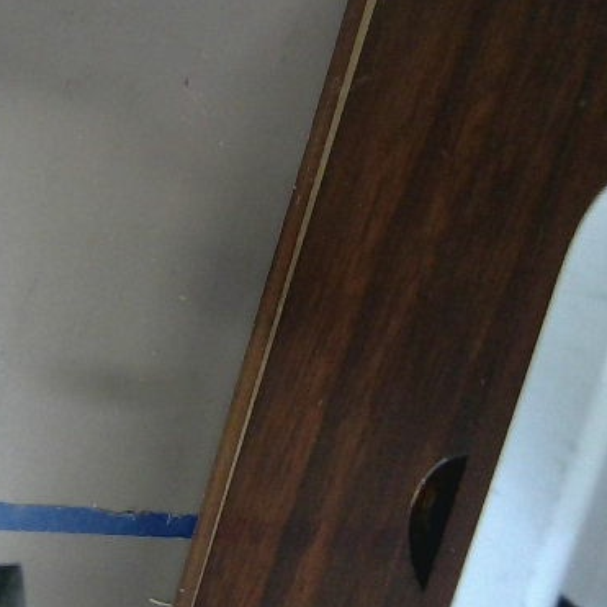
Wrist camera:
<question>Along the hand's own axes, what displacement gets it to the white bar handle @ x=586, y=444? Tell me briefly.</question>
<answer>41 millimeters right, 45 millimeters up and 54 millimeters back from the fingertips.</answer>
